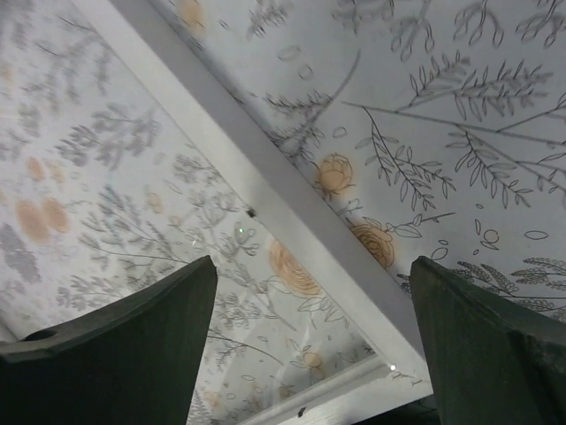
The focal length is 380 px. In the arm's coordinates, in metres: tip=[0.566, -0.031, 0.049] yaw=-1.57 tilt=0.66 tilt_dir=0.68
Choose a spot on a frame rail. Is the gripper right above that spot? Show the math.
Frame rail: pixel (289, 204)
Spot straight below the gripper: (338, 237)
Gap right in the image ≈ -0.021 m
Gap up in the image ≈ 0.015 m
Image right, in the arm's axes = (cos(yaw), sin(yaw)) = (cos(-1.57), sin(-1.57)) = (0.001, -1.000)
Image up, in the arm's axes = (-sin(yaw), cos(yaw)) = (1.000, 0.001)
Move = gap right × image right + gap up × image up = -0.021 × (0.001, -1.000) + 0.015 × (1.000, 0.001) = (0.015, 0.021) m
New position = tip + move = (0.566, -0.031) + (0.015, 0.021) = (0.581, -0.010) m
Length of the move = √(0.015² + 0.021²) = 0.026 m
Lined up (within 0.02 m)? 0.026 ≥ 0.02, so no
